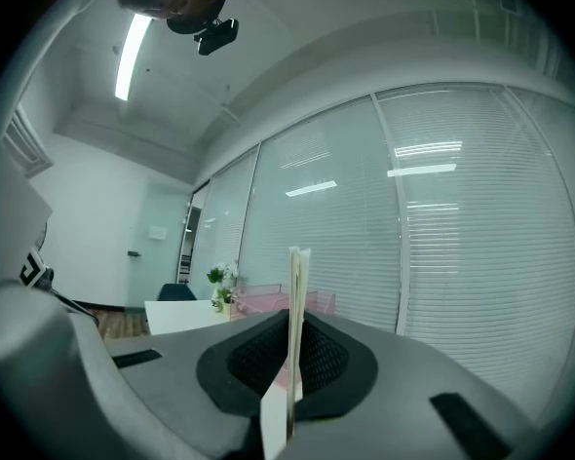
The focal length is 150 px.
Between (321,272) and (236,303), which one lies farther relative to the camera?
(321,272)

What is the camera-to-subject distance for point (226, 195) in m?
1.657

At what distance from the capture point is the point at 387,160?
0.656 metres

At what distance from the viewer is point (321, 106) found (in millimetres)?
1083

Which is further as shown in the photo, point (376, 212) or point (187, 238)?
point (187, 238)

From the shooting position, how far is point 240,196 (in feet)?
4.728

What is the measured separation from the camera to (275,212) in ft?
3.461

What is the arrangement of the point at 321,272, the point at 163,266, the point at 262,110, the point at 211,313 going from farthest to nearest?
the point at 163,266, the point at 262,110, the point at 211,313, the point at 321,272

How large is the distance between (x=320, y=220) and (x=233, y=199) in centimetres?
107.4

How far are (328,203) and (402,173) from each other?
0.423 meters

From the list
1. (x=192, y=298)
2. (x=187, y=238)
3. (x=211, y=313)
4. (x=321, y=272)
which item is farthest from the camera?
(x=187, y=238)

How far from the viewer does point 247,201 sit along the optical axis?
4.307 feet

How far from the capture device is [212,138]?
285.5 centimetres

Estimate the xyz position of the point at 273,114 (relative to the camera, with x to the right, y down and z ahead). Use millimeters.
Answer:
(-186, -1432, 1554)

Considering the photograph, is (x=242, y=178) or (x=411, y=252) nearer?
(x=411, y=252)

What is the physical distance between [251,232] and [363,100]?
1370 millimetres

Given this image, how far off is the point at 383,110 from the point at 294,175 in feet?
2.589

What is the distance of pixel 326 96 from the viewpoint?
3.556 feet

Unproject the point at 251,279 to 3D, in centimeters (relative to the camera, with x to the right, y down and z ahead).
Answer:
(-26.0, 35.8, 102.8)

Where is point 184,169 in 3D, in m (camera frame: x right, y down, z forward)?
(-2.222, -1.311, 2.700)

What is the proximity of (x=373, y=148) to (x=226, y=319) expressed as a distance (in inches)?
54.64

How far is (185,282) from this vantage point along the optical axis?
98.20 inches

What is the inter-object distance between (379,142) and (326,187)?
0.423 metres
